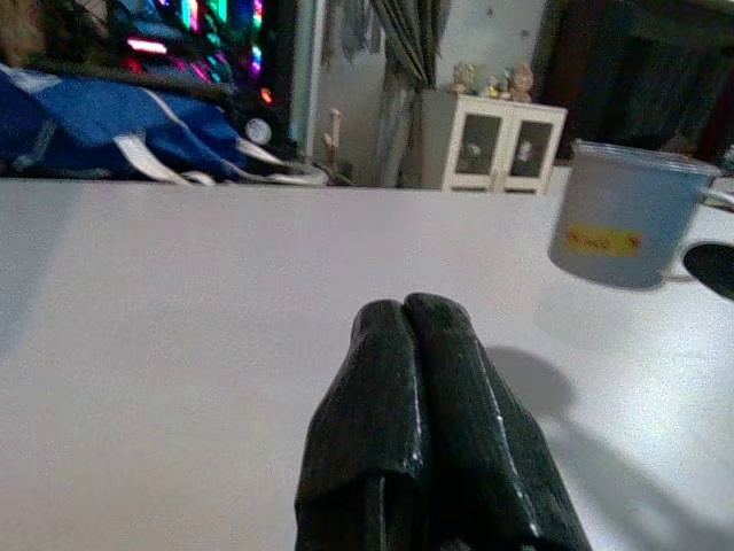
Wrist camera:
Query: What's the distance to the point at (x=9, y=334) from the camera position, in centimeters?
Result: 26.7 cm
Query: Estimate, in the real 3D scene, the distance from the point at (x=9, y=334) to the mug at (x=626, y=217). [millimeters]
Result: 348 mm
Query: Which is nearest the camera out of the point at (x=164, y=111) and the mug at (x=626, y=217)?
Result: the mug at (x=626, y=217)
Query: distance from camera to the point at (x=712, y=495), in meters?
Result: 0.232 m
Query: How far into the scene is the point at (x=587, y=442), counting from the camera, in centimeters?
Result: 25.5 cm
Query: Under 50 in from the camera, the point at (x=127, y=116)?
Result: yep
